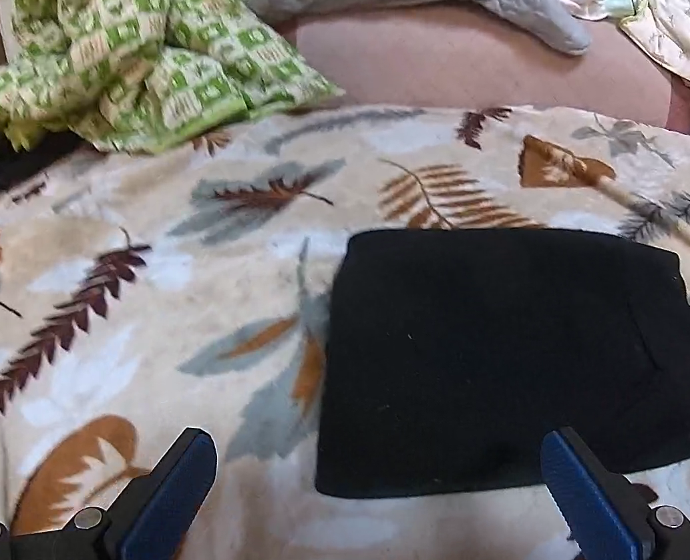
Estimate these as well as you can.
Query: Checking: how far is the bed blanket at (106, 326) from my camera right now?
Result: Around 24.8 centimetres
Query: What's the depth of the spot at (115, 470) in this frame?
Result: Around 16.8 centimetres
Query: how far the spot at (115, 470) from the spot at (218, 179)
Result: Around 29.1 centimetres
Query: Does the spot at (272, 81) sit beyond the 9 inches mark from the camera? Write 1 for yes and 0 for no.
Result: 1
